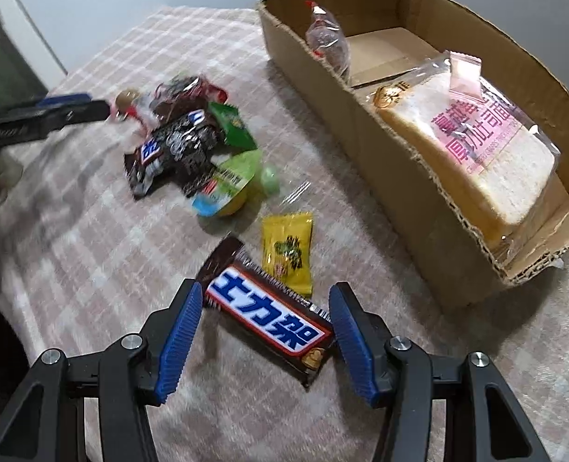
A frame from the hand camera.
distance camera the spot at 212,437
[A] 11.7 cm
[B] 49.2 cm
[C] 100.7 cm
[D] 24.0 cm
A
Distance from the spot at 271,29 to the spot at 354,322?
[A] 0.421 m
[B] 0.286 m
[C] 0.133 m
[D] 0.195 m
D
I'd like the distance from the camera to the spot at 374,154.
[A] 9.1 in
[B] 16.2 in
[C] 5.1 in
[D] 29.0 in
C
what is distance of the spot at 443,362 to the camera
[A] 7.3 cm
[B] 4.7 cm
A
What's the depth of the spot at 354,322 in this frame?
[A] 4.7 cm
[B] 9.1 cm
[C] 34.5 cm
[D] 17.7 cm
B
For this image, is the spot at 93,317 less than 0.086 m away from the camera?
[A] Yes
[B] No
B
